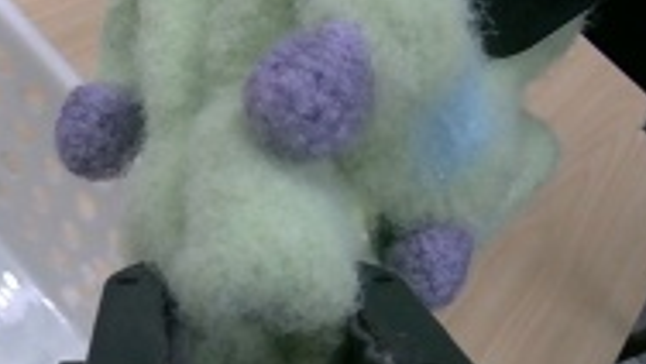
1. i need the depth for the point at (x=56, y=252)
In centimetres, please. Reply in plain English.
The distance between the lens and the point at (x=56, y=252) is 22.9 centimeters.
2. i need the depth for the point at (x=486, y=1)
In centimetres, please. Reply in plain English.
The distance between the lens and the point at (x=486, y=1) is 13.2 centimeters.
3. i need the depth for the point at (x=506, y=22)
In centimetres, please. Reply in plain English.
The distance between the lens and the point at (x=506, y=22) is 13.6 centimeters.
